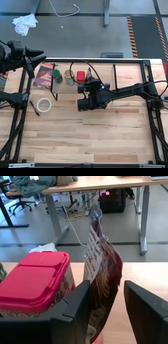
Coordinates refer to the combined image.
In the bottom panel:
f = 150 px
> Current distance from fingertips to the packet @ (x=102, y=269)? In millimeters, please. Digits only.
16
